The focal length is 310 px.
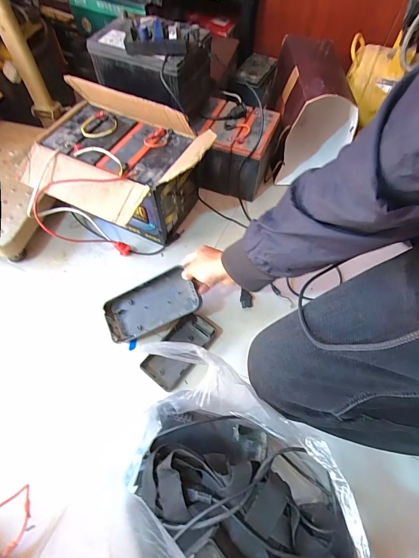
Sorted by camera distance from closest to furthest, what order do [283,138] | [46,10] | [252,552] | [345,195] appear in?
[345,195] → [252,552] → [283,138] → [46,10]

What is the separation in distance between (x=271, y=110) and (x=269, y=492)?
85.4cm

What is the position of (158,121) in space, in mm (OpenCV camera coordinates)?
(-118, -362, 715)

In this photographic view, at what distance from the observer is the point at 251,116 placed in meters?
0.81

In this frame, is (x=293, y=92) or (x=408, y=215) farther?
(x=293, y=92)

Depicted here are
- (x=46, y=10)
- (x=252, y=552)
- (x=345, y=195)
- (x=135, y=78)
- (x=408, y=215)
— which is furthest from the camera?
(x=46, y=10)

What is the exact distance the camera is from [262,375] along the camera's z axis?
38.1 centimetres

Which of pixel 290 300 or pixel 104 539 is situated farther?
pixel 290 300

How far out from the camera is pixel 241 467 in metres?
0.45

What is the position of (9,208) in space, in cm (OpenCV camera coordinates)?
(-47.7, -16.8, 74.1)

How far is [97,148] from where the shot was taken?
673 mm

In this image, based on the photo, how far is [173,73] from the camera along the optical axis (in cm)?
65.3

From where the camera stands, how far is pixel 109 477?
594 millimetres

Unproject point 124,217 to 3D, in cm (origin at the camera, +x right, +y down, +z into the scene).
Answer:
(-17.4, -12.7, 63.8)

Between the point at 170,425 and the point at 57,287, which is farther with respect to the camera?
the point at 57,287

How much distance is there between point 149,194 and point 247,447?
52.3cm

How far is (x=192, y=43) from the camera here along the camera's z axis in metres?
0.64

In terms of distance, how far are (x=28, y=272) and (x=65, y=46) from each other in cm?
70.4

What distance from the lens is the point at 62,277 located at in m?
0.77

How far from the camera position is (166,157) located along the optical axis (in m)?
0.69

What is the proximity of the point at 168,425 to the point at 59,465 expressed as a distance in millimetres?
245

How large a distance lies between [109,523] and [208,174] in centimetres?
82.5

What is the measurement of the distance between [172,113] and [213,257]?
1.108 feet
